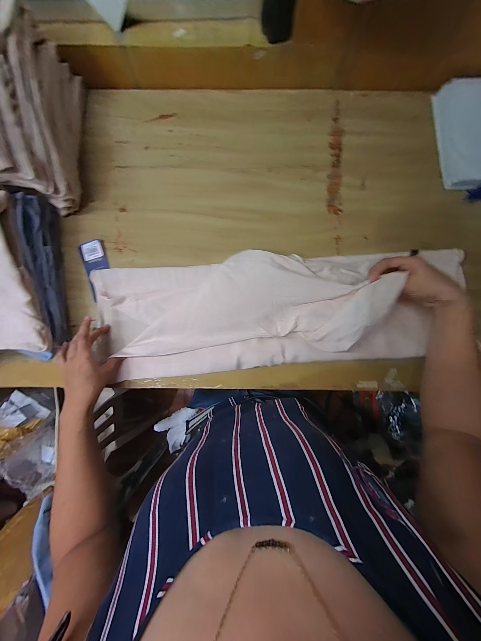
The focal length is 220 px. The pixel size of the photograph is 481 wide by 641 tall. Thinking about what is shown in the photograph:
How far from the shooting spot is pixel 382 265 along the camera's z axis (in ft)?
1.154

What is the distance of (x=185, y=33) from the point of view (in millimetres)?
398

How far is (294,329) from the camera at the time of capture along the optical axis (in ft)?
1.281

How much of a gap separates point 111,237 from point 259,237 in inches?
11.53

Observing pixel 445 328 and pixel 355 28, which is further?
pixel 355 28

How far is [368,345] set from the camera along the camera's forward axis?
0.401 metres

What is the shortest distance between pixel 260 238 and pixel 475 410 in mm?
409

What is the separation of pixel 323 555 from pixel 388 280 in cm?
33.5

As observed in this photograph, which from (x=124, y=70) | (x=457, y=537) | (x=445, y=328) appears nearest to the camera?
(x=457, y=537)

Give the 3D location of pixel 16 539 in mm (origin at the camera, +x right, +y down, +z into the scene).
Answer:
(-627, 614, 618)

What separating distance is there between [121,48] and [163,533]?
0.724 meters

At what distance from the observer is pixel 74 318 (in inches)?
16.61

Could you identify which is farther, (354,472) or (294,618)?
(354,472)

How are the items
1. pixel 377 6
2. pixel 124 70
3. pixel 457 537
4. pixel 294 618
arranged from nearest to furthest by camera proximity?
1. pixel 294 618
2. pixel 457 537
3. pixel 377 6
4. pixel 124 70

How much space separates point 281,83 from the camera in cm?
44.7

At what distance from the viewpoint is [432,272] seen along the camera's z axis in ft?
1.038

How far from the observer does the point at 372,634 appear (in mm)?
127

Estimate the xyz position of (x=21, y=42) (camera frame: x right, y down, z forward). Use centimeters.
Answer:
(-31.8, -40.4, 32.1)

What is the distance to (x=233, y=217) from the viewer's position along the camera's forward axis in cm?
44.7

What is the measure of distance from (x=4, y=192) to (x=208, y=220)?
12.58 inches

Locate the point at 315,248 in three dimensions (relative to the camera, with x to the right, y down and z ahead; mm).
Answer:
(146, -141, 429)

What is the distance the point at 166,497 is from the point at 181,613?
76 mm

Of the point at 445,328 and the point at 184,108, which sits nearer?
the point at 445,328
